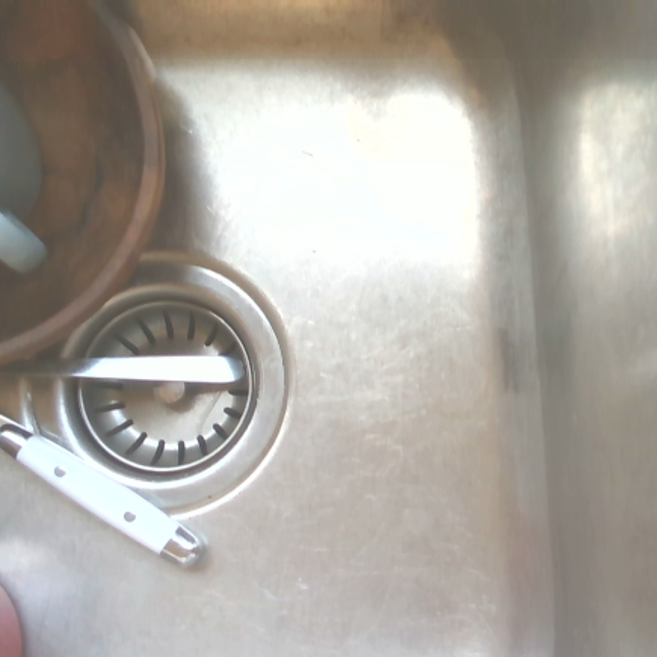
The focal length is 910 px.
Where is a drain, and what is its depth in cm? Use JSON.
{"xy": [156, 429], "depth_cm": 40.9}
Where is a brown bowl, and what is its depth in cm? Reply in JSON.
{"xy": [73, 64], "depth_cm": 39.7}
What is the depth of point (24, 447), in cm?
39.5
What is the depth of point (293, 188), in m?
0.411
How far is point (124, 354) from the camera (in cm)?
41.1
